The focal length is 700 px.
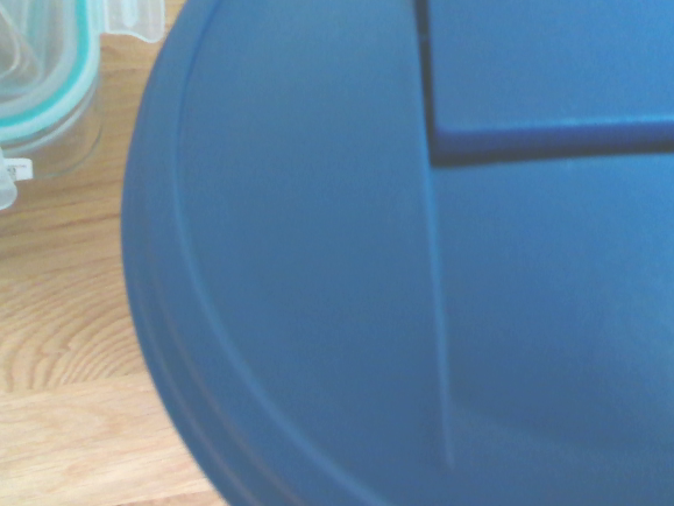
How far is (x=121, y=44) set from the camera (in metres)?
0.35

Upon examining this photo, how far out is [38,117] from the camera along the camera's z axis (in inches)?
10.11

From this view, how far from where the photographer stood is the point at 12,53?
26.4 centimetres

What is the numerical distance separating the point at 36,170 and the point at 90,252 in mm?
43

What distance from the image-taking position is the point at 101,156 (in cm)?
33.1

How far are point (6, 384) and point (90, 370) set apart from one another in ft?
0.11

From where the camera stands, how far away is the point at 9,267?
0.31m

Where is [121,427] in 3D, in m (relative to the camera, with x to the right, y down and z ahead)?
(-0.088, 0.071, 0.292)

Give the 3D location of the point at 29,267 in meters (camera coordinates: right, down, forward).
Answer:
(-0.136, 0.006, 0.313)

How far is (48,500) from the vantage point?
0.28 m

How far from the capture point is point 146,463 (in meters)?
0.29

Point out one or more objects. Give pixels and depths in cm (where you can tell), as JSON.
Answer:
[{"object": "blue lid", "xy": [416, 255]}, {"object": "teal-sealed food box", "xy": [9, 69], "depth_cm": 26.3}]

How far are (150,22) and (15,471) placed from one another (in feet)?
0.62

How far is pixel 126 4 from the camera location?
0.917 ft

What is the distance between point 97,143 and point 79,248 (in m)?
0.05
